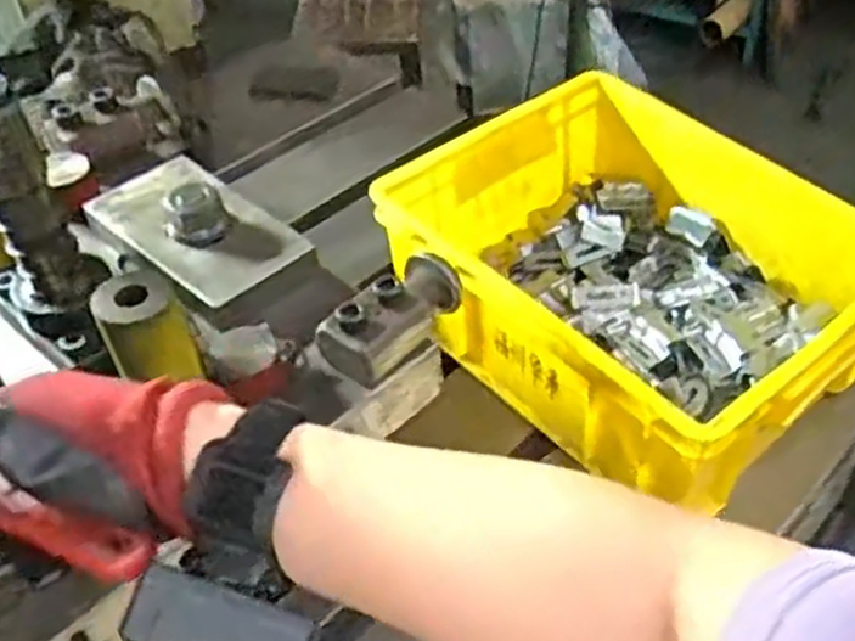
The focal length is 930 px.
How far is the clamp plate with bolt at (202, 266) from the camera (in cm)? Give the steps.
Opposite edges: (84, 205), (313, 250)
Real span ≈ 15.7 cm
Span in pixels = sqrt((313 - 84)^2 + (250 - 205)^2) = 233 px
Depth = focal length * real span / span in pixels = 930 * 15.7 / 233 = 62.7 cm
